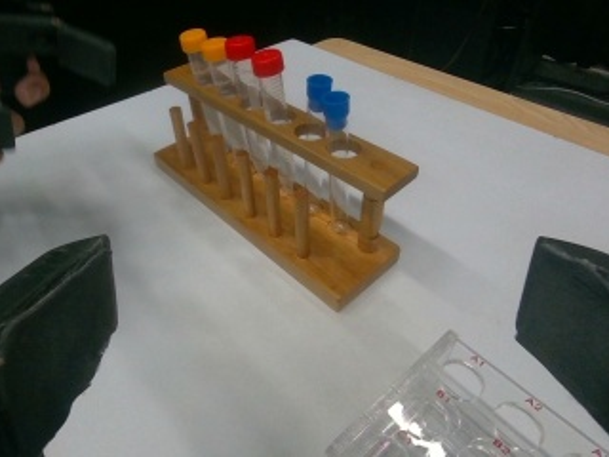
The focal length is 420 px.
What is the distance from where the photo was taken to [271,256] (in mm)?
311

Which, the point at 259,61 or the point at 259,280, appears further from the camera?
the point at 259,280

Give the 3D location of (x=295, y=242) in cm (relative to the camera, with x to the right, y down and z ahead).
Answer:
(-0.7, 1.1, 30.7)

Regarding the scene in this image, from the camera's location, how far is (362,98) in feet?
1.647

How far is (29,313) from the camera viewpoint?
5.8 centimetres

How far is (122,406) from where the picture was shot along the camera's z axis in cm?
23.0

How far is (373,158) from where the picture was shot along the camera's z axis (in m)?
0.261

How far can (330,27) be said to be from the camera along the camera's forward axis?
1.454 metres

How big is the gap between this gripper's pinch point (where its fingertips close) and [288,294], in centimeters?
18.3

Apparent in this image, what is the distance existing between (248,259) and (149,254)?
79mm

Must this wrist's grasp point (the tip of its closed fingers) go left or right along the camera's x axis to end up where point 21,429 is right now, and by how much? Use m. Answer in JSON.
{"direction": "left", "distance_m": 0.040}

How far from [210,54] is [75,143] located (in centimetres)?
22.9

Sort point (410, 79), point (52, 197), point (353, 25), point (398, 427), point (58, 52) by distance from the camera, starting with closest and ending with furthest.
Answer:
1. point (398, 427)
2. point (58, 52)
3. point (52, 197)
4. point (410, 79)
5. point (353, 25)

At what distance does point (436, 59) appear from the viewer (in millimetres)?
1521

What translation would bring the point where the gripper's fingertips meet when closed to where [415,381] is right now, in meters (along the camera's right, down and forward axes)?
(0.044, 0.056, 0.058)

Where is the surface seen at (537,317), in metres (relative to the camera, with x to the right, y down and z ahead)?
(0.044, 0.017, 0.082)

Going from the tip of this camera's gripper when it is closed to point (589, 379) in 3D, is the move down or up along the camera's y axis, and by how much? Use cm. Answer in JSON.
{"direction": "down", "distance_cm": 1.9}

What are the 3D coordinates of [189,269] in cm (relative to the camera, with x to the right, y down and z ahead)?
(-8.7, 3.1, 30.6)

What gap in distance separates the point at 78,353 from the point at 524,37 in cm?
178.0

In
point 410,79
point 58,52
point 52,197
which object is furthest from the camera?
point 410,79

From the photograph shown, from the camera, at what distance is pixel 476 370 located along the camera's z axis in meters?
0.174

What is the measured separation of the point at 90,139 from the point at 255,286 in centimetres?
28.3

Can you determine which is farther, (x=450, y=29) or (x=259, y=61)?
(x=450, y=29)

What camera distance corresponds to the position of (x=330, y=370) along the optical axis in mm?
251

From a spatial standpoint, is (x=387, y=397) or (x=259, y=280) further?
(x=259, y=280)

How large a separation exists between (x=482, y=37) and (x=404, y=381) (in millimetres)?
1642

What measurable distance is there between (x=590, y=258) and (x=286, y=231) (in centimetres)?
25.1
